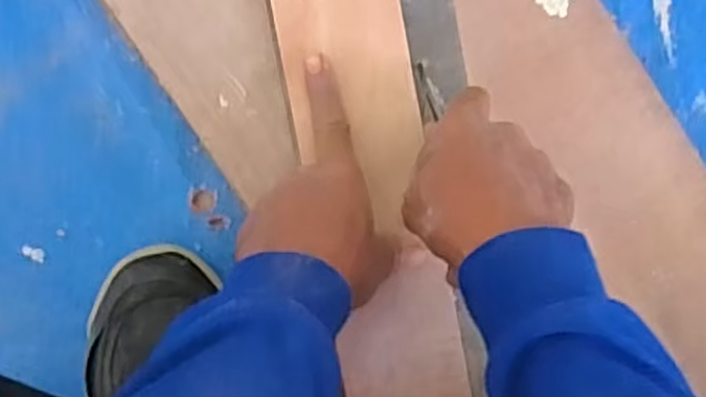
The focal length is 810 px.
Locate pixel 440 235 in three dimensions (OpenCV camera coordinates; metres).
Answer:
(0.045, 0.019, 0.412)

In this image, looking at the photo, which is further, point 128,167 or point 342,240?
point 128,167

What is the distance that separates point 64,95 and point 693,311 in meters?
0.455

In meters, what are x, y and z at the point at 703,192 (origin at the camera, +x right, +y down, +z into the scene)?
(0.238, -0.004, 0.545)

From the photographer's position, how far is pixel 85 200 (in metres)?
0.568

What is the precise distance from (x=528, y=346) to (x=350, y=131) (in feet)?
0.713

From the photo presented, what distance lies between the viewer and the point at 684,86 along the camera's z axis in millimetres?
553

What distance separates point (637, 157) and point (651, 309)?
0.104m

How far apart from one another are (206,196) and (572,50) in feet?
0.878

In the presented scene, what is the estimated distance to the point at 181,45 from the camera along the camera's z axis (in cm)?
53.5

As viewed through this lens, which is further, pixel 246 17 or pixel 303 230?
pixel 246 17

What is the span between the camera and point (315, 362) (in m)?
0.347

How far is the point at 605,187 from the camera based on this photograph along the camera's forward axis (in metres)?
0.545

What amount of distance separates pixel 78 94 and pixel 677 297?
43.2cm

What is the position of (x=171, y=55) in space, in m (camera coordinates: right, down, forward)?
(-0.120, -0.094, 0.535)

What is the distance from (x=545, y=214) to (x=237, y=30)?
0.248 metres

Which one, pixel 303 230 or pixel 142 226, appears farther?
pixel 142 226

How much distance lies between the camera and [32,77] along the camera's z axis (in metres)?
0.556

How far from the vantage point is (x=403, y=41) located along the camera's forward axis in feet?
1.697

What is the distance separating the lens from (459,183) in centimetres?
41.3

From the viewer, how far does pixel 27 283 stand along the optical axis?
0.566 meters
